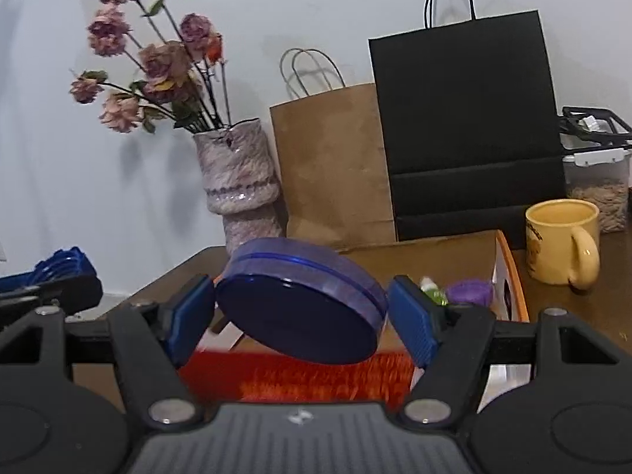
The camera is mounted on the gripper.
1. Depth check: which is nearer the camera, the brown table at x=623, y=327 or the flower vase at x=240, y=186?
the brown table
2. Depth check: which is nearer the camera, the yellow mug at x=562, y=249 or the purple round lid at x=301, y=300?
the purple round lid
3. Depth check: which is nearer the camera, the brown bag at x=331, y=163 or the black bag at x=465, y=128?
the black bag
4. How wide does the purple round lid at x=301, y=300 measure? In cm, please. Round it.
5 cm
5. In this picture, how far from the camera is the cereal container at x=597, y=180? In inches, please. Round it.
20 in
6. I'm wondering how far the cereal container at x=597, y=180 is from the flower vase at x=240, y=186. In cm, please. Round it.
56 cm
